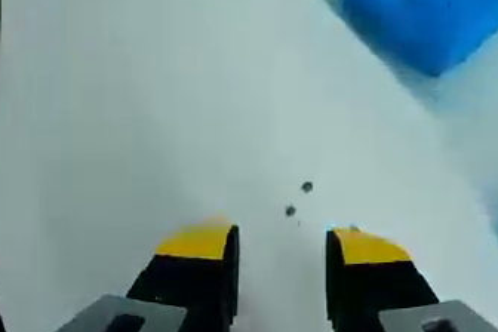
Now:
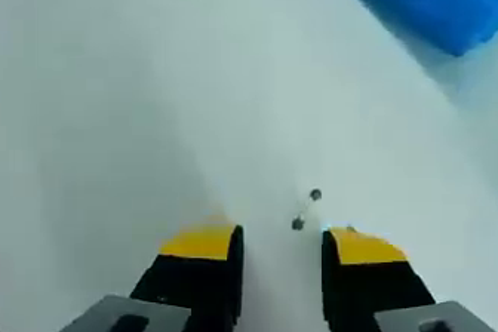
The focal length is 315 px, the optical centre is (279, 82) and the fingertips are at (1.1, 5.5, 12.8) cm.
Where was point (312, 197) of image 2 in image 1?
[303, 190]
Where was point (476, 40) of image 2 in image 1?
[454, 61]
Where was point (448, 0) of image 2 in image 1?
[428, 26]
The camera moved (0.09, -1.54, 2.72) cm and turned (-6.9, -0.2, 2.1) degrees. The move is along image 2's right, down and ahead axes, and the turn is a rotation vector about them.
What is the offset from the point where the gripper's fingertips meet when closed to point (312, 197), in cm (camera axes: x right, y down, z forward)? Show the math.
Match in image 1: (303, 190)
Lens distortion: small
Without the rotation = (303, 190) rotated by (6.9, 0.2, -2.1) degrees = (306, 148)
Shift in y = 148 − 197 = -49 px
Pixels from centre = 148 − 82 = 66 px
Depth = (focal length × move down − pixels from centre × move ahead) / shift = (315 × (-1.54) − 66 × 2.72) / (-49) = (-485.1 − 179.52) / (-49) = -664.62 / (-49) = 13.6 cm
Right of the camera ≈ 1.5 cm
Down from the camera ≈ 5.3 cm
Offset = (right, down, depth) − fingertips = (1.5, 5.3, 13.6) − (1.1, 5.5, 12.8) = (0.4, -0.2, 0.8) cm
Would the fingertips close on that exact spot? maybe
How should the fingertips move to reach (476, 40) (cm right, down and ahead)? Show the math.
Match in image 1: (454, 61)
Lens distortion: too large to triangulate
Estimated depth ≈ 14.9 cm
Right of the camera ≈ 10.9 cm
Down from the camera ≈ -2.3 cm
Offset = (right, down, depth) − fingertips = (10.9, -2.3, 14.9) − (1.1, 5.5, 12.8) = (9.8, -7.8, 2.1) cm
Would the fingertips close on that exact spot? no
